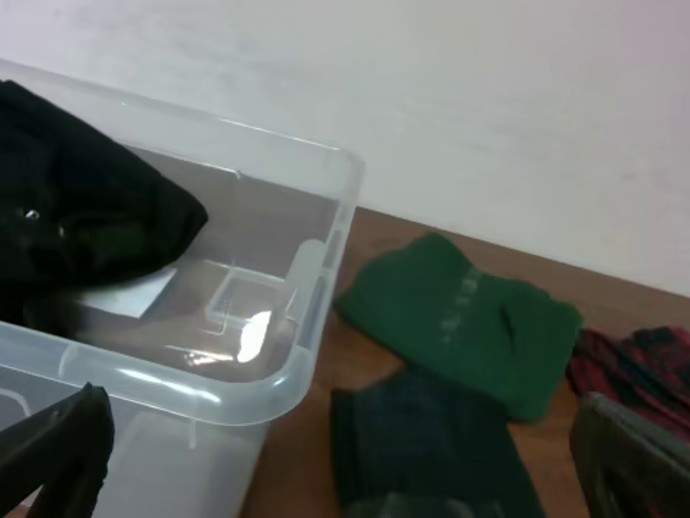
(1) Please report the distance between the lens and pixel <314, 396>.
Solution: about 0.320 m
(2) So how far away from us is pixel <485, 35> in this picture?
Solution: about 0.502 m
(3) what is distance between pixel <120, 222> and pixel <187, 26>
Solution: about 0.310 m
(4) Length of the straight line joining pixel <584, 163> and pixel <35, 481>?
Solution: about 0.601 m
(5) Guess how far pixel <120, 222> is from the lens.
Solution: about 0.345 m
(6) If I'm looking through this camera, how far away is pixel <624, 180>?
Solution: about 0.554 m
